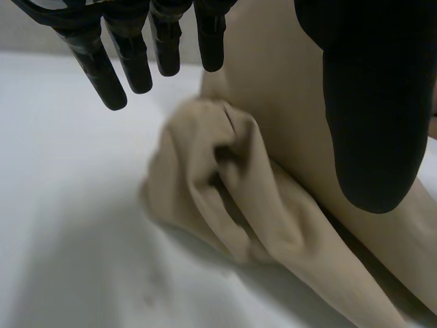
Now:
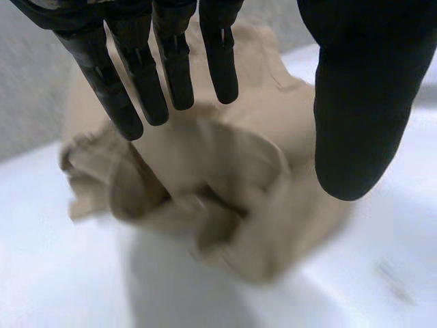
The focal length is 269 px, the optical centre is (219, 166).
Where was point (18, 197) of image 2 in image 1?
out of view
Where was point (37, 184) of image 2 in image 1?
out of view
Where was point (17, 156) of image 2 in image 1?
out of view
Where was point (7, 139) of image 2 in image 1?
out of view
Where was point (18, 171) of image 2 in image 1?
out of view
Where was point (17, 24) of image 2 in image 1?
out of view
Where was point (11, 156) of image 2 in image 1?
out of view
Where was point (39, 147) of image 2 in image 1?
out of view
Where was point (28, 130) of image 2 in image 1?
out of view
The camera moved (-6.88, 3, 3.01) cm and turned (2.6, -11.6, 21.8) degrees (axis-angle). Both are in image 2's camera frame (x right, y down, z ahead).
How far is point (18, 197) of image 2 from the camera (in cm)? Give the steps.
Same point in image 1: out of view, so can't triangulate
Depth by eye ≈ 44.5 cm
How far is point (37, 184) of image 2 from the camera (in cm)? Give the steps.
Same point in image 1: out of view, so can't triangulate
Depth by eye ≈ 47.1 cm
